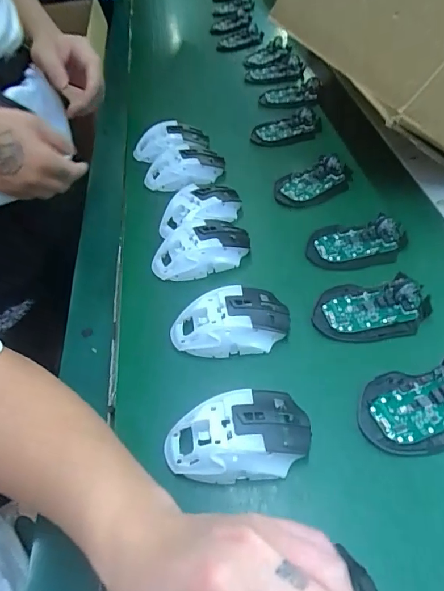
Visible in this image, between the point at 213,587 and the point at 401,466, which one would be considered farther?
the point at 401,466

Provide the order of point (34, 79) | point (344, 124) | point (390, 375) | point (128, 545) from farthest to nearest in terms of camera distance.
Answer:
point (344, 124), point (34, 79), point (390, 375), point (128, 545)

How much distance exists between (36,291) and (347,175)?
0.47 meters

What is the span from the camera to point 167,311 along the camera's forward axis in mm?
521

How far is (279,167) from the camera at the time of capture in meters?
0.67

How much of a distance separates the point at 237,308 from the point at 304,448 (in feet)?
0.48

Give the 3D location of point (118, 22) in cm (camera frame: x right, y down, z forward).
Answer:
(-27.0, -71.4, 116.5)

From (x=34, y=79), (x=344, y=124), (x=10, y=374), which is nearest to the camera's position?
(x=10, y=374)

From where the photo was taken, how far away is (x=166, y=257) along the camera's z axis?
1.730 ft

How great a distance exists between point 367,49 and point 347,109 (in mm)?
309

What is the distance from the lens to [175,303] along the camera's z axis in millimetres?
514

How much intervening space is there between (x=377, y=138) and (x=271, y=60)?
0.43 meters

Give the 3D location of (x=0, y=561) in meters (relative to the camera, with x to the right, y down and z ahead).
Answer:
(-0.204, 0.245, 0.409)

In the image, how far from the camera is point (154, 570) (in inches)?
8.55

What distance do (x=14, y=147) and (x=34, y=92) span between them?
131 mm

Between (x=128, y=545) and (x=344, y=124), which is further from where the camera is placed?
(x=344, y=124)

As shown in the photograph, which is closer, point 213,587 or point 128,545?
point 213,587

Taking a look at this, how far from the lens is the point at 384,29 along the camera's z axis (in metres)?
0.46

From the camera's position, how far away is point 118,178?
2.314 feet

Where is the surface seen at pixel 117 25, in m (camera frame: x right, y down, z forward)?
(-0.273, -0.707, 1.165)

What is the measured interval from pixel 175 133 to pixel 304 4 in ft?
0.91

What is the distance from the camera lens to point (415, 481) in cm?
34.4

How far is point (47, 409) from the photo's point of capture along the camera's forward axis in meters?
0.33
